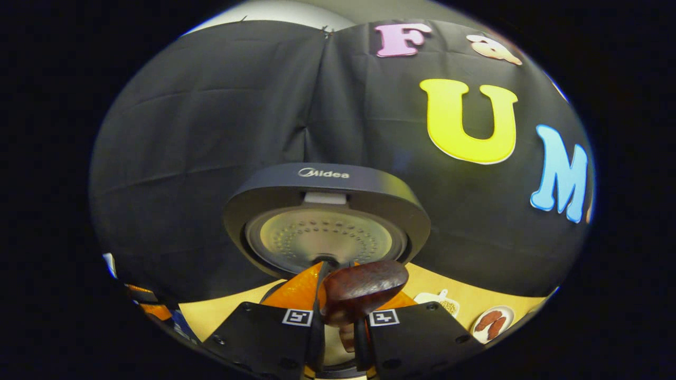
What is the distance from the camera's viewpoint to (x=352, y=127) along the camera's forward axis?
62.8 centimetres

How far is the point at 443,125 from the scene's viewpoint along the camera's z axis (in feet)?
1.326

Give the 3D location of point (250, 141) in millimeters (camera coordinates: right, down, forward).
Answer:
(-462, -312, 747)

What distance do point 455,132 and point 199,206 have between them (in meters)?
1.136

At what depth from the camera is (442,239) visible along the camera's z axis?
47.1 centimetres

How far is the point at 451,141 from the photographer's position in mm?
399

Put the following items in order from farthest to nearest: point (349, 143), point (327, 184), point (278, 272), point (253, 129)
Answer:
1. point (253, 129)
2. point (349, 143)
3. point (278, 272)
4. point (327, 184)

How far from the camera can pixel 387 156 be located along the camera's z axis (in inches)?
22.01

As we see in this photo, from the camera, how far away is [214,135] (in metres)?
0.608

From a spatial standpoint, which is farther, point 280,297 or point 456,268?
point 456,268

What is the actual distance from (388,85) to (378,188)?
602 millimetres

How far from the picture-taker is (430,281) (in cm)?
42.3

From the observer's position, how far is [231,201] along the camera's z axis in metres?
0.123

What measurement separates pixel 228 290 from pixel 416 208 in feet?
4.233

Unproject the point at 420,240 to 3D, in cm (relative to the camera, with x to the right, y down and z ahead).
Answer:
(8.8, 5.7, 16.2)

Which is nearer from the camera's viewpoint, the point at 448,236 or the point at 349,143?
the point at 448,236

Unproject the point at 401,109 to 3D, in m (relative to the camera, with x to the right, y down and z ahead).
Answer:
(0.213, -0.330, 0.483)

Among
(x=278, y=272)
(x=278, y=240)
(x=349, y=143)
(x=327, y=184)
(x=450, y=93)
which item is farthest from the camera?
(x=349, y=143)

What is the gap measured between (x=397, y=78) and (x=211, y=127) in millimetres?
854

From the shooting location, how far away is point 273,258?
20.8 centimetres

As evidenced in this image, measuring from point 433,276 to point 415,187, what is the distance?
35.4cm

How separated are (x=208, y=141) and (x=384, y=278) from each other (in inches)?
35.76

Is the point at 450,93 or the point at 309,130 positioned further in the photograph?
the point at 309,130
